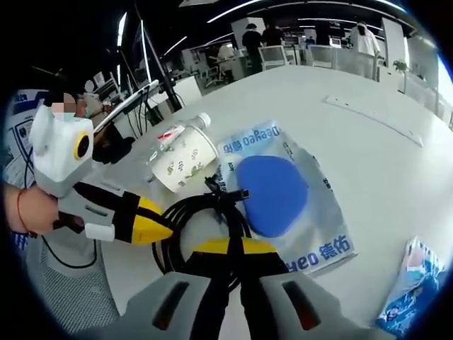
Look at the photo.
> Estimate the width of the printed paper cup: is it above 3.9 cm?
Yes
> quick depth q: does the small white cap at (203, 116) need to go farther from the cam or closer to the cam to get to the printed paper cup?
closer
